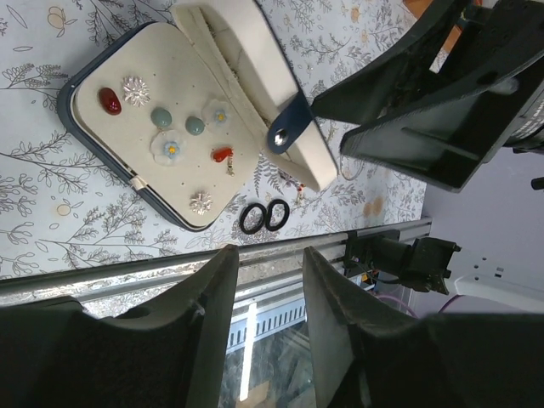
Query: What's the straight distance from the case seen at (189,59) over to the tiny dark red stud seen at (110,102)? Report lengths in centimetres. A rough figure will do.
Result: 7 cm.
